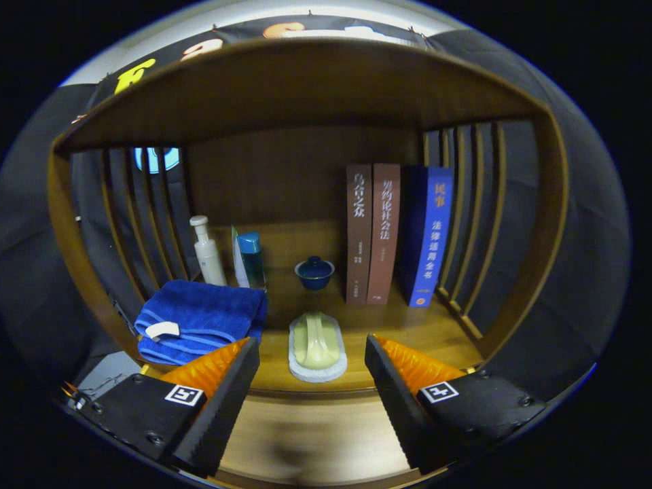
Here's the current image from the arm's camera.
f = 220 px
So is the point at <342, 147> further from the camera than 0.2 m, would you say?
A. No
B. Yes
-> B. Yes
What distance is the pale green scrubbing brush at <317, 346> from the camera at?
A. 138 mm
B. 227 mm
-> B. 227 mm
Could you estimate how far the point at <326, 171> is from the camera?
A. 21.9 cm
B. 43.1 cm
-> B. 43.1 cm
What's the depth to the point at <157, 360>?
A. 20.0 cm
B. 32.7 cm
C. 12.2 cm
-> A. 20.0 cm
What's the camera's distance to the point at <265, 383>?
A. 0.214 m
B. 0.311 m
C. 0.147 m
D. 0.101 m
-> A. 0.214 m
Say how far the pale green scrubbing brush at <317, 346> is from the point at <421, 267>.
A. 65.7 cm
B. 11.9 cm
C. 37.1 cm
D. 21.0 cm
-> D. 21.0 cm
